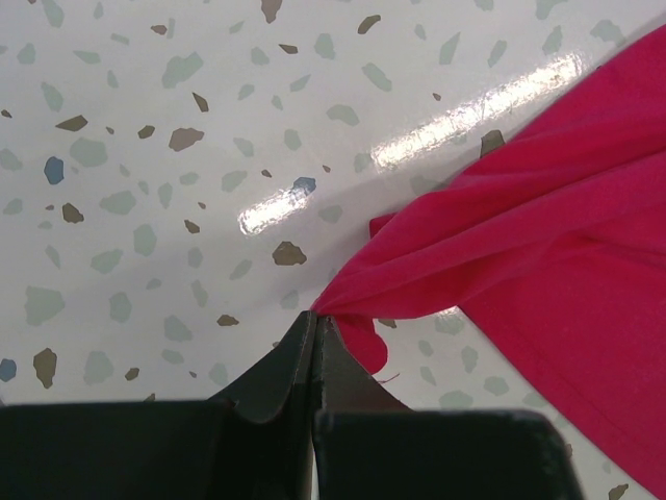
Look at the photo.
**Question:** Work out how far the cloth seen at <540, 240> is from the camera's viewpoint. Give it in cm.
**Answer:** 21.8 cm

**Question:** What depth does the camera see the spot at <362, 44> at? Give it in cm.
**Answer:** 21.9 cm

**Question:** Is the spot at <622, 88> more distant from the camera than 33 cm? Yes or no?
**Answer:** No

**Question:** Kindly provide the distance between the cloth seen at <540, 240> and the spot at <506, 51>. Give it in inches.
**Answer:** 4.1 in

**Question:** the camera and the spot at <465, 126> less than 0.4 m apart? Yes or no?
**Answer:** Yes

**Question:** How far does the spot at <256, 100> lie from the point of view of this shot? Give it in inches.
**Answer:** 8.9 in

